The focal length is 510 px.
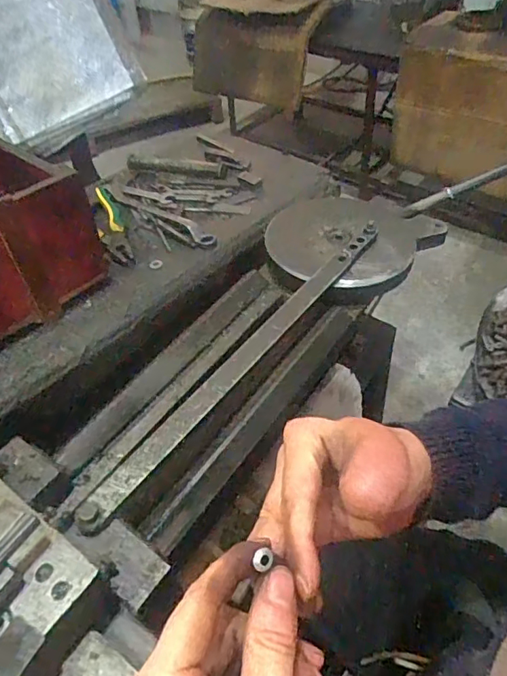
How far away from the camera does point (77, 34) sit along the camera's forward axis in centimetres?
78.4

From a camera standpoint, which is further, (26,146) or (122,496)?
(26,146)

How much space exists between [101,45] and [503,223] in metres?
1.640

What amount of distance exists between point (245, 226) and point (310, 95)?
226.3 cm

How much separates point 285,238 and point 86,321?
0.884 ft

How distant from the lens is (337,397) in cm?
68.4

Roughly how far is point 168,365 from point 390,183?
1.937 metres

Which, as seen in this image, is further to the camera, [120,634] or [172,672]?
[120,634]

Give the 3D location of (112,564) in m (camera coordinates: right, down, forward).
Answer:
(-0.104, 0.166, 0.408)

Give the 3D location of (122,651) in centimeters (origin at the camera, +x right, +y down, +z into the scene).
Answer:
(-8.5, 20.4, 36.8)

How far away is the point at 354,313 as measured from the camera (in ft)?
2.013

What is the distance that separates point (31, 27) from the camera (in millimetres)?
727

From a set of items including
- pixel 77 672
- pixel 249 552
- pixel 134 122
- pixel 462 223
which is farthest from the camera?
pixel 462 223

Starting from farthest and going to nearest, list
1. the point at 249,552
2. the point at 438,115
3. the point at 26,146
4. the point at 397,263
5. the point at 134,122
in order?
the point at 438,115, the point at 134,122, the point at 26,146, the point at 397,263, the point at 249,552

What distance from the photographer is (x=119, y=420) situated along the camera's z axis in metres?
0.525

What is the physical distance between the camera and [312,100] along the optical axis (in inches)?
105.48

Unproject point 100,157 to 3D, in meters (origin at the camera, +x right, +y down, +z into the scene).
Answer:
(-0.255, -0.305, 0.839)

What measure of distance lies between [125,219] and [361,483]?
62.4 centimetres

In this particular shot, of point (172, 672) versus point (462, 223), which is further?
point (462, 223)

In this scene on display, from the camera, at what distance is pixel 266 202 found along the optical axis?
793 millimetres

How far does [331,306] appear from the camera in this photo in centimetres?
59.4

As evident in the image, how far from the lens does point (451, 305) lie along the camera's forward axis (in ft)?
5.941

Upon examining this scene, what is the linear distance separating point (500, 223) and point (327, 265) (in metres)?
1.607
